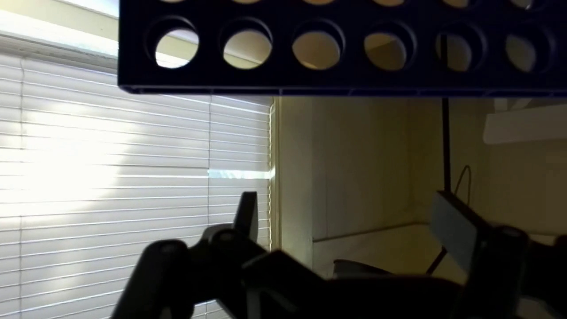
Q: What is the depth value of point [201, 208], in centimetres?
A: 69.7 cm.
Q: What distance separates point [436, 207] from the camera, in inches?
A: 6.1 in.
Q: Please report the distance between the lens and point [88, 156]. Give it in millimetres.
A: 559 mm.
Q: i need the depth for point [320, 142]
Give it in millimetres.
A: 926 mm.
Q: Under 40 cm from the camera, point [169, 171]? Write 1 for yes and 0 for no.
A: 0
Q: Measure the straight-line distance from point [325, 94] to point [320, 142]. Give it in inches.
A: 30.3 in.
